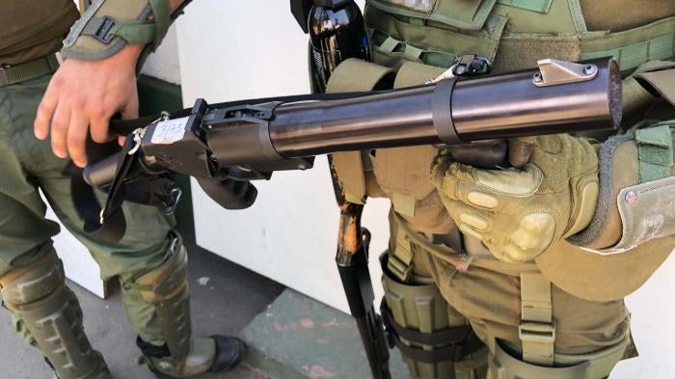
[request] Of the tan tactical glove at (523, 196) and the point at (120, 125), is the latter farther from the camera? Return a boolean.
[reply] True
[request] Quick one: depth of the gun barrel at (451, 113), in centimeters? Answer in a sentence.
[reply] The gun barrel at (451, 113) appears at a camera distance of 77.1 cm.
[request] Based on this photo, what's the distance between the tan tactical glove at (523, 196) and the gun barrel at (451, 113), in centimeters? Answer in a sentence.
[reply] As the crow flies, the tan tactical glove at (523, 196) to the gun barrel at (451, 113) is 11.7 cm.
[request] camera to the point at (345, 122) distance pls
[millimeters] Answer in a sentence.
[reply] The estimated depth of the point at (345, 122) from the camera is 817 mm.
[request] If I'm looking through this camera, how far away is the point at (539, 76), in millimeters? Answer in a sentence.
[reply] The camera is separated from the point at (539, 76) by 743 mm.
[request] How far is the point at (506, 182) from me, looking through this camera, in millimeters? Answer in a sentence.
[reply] The point at (506, 182) sits 836 mm from the camera.
